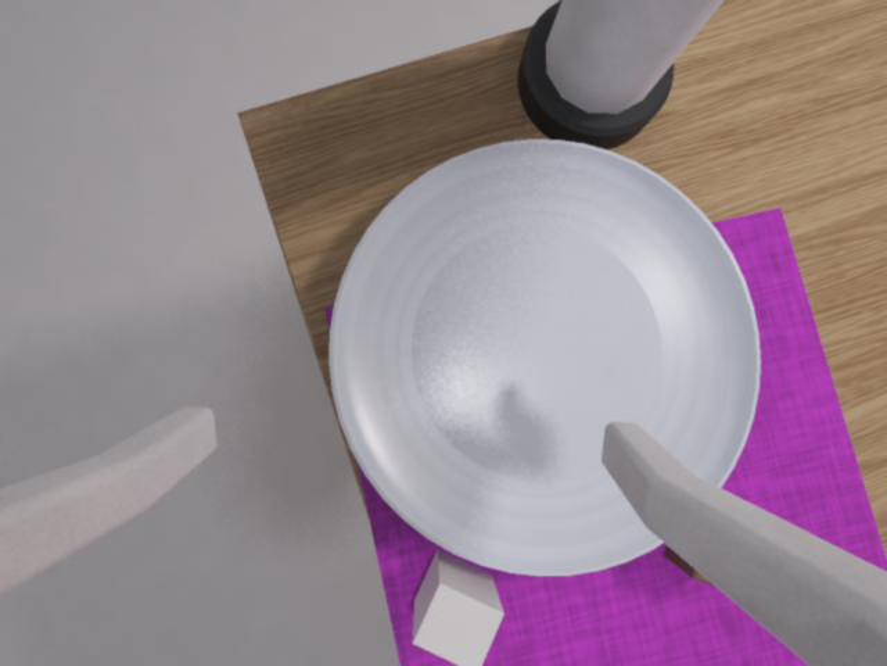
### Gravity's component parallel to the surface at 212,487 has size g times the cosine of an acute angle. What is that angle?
90 deg

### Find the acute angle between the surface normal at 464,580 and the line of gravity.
90 deg

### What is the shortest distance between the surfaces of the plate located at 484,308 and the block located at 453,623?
1.0 cm

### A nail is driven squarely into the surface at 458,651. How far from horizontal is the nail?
90 deg

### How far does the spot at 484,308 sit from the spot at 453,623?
15.9 cm

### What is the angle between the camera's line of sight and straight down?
6 deg

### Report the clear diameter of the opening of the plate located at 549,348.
22.9 cm

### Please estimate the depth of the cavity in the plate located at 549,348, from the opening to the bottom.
2.2 cm

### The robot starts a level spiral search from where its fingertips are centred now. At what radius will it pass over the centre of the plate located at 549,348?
7.7 cm

